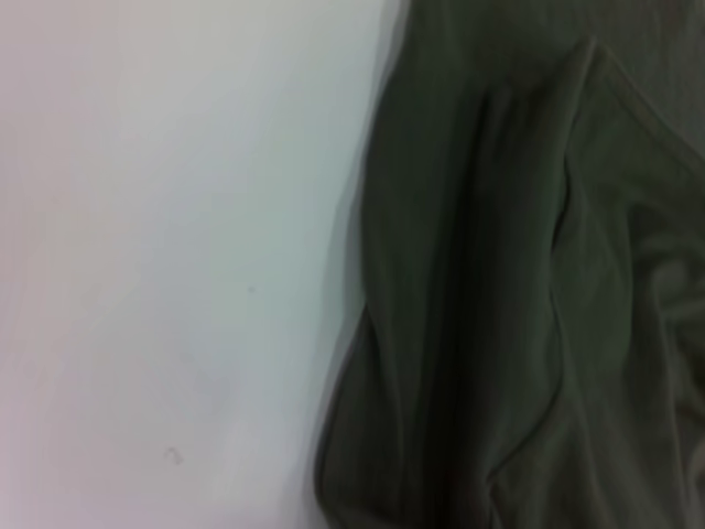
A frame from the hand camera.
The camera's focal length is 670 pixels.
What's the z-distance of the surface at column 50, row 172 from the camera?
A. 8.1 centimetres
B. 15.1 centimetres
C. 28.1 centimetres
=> B.
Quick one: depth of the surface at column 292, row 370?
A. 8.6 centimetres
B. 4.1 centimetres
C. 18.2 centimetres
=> C.
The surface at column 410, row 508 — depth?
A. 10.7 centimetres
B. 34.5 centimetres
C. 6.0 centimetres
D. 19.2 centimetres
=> D.
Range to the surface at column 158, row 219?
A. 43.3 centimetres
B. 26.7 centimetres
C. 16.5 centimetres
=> C.
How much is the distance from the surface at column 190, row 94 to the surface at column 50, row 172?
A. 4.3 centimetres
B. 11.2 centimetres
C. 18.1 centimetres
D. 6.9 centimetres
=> A.
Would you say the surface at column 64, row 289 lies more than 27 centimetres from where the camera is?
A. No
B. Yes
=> A.
